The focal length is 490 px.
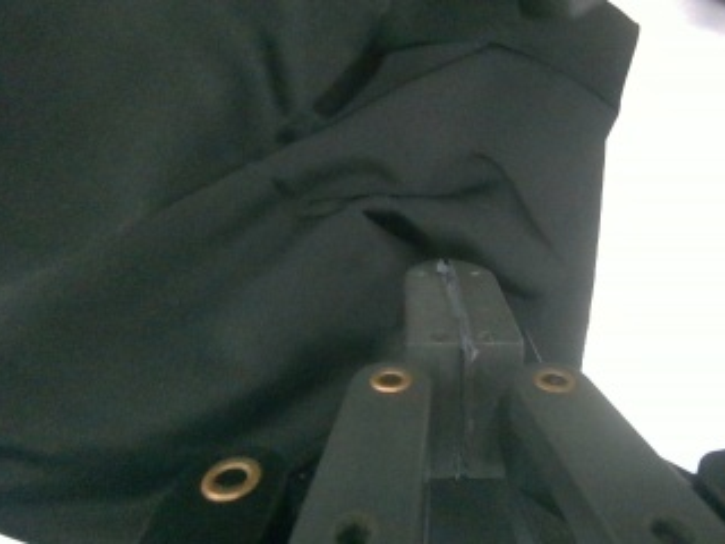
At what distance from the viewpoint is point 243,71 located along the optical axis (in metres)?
0.124

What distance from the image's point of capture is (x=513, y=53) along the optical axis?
144 millimetres

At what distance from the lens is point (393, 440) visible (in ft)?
0.197

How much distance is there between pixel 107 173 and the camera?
0.364ft

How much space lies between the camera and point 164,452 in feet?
0.336

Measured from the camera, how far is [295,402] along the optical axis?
11.3 cm

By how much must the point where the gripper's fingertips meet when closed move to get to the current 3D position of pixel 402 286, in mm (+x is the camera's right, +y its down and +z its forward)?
(-8, -3, 8)

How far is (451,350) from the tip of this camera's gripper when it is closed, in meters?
0.033

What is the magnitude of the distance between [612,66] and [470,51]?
4.9 cm

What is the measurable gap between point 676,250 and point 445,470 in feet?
0.329

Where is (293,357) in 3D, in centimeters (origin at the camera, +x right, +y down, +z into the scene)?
(-1.5, 1.9, 11.1)

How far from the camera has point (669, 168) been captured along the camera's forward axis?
14.3cm

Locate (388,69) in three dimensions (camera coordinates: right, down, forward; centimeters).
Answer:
(0.8, -5.7, 13.8)

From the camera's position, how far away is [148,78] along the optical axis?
0.382 ft

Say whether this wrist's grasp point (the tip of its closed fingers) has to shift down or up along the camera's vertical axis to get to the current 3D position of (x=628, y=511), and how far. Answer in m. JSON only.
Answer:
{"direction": "down", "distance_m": 0.017}

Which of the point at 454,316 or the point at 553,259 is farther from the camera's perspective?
the point at 553,259

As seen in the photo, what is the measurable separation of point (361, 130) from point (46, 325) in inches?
3.20

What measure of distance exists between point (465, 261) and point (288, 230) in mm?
44

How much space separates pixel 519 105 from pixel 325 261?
0.239ft

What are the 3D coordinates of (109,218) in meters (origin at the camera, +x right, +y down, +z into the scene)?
(-0.055, -0.012, 0.110)

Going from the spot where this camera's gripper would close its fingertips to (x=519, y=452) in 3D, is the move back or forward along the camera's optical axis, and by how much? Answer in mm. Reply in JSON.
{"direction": "back", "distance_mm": 41}

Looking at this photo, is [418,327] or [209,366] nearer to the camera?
[418,327]

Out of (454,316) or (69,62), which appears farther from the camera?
(69,62)

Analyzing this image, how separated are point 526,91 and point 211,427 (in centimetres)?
12.1

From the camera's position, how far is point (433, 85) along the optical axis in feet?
0.432
